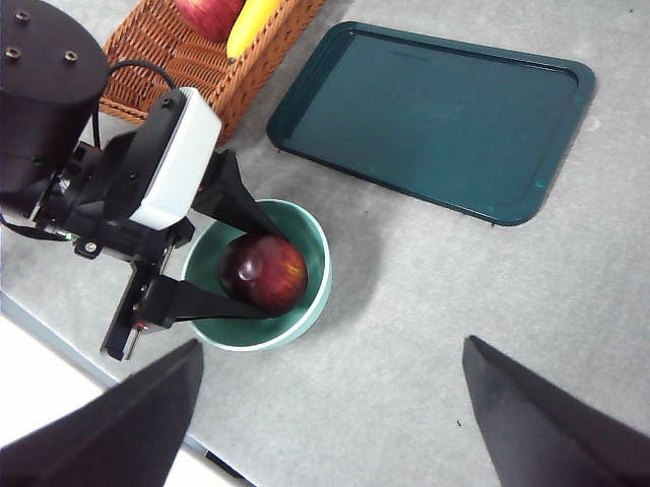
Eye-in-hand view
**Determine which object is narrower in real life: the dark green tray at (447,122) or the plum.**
The plum.

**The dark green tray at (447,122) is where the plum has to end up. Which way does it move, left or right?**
Right.

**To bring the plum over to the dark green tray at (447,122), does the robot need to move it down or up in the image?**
Up.

